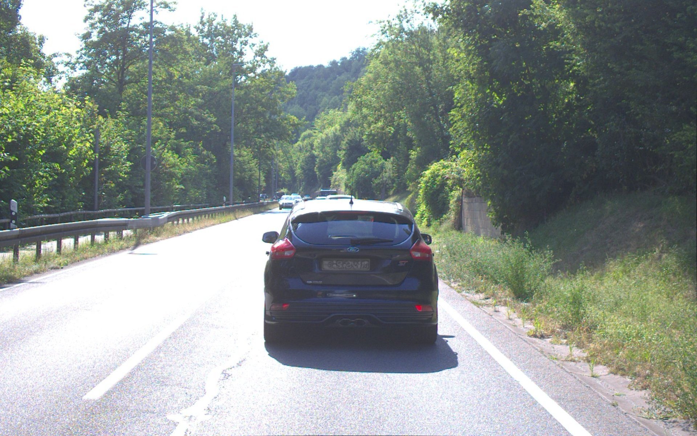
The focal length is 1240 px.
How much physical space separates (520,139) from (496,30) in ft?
8.49

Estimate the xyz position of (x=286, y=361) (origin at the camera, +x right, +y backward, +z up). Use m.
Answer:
(-0.55, -11.33, -1.33)

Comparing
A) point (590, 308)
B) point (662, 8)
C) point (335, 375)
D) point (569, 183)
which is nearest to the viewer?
point (335, 375)

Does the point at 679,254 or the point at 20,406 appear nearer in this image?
the point at 20,406

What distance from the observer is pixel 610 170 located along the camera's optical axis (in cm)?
2826

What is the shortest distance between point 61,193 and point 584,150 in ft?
58.5

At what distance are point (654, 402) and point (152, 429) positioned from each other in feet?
12.1

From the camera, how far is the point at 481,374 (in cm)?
1069

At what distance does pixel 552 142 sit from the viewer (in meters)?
29.5

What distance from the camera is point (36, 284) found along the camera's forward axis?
2046cm

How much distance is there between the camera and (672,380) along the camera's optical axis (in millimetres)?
9151

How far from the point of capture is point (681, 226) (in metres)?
20.0

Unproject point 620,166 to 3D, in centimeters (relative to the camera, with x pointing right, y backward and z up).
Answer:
(595, -2702, 102)

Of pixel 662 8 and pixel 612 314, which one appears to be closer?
pixel 612 314

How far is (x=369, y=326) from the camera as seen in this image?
1217 centimetres

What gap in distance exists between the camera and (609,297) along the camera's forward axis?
16.3 metres

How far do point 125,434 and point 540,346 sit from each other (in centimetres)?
583

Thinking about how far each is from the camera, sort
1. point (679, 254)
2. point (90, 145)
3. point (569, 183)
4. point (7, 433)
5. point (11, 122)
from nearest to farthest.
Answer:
point (7, 433) → point (679, 254) → point (569, 183) → point (11, 122) → point (90, 145)

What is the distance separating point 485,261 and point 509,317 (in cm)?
575

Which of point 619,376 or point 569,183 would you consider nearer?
point 619,376

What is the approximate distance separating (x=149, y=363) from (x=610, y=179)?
18837 millimetres

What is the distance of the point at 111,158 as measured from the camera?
48638 millimetres

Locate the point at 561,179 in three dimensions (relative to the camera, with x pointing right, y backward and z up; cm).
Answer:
(493, -2846, 78)
